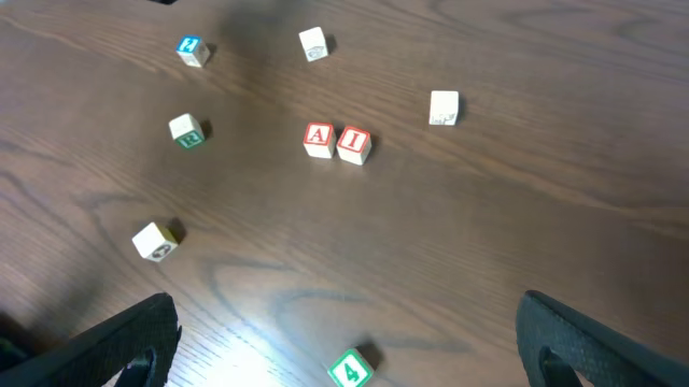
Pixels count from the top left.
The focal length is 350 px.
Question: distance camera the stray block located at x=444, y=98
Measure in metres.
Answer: 0.406 metres

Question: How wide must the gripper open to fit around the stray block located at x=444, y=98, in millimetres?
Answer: 31 millimetres

